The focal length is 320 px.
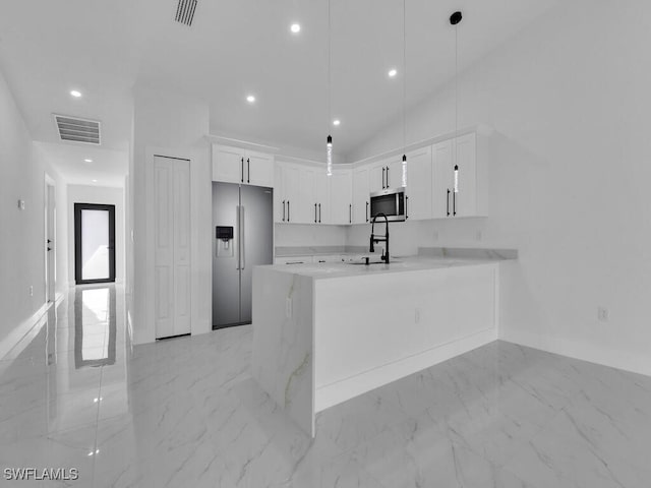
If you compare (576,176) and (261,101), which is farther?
(261,101)

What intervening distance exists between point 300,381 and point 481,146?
3267 millimetres

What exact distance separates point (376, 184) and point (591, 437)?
3.77 metres

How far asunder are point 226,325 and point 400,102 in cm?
394

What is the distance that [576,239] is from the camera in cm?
319

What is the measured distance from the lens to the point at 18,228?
152 inches

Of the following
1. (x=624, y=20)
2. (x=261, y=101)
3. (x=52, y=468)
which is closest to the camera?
(x=52, y=468)

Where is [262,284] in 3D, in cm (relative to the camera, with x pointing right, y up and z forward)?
(-49, -31, 249)

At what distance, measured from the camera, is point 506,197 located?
3680mm

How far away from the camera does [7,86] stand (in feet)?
11.1

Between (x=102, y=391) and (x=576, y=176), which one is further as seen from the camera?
(x=576, y=176)

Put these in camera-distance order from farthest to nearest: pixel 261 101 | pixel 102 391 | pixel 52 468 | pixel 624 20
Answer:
1. pixel 261 101
2. pixel 624 20
3. pixel 102 391
4. pixel 52 468

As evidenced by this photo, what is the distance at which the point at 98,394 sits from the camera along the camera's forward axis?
2.37 metres

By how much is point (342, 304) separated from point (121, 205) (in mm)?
8694

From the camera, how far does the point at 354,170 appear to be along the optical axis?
17.6ft

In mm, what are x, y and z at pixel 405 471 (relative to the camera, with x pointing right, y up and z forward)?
(395, -1126, 1580)

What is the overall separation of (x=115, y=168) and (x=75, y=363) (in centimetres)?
495

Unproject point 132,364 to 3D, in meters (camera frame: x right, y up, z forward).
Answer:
(-1.79, -1.12, 2.96)

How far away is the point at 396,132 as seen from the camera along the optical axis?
5027 millimetres

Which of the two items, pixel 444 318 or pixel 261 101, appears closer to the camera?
pixel 444 318

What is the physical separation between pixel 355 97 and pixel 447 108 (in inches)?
48.8

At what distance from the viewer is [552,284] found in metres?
3.37

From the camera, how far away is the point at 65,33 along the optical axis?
8.93 ft
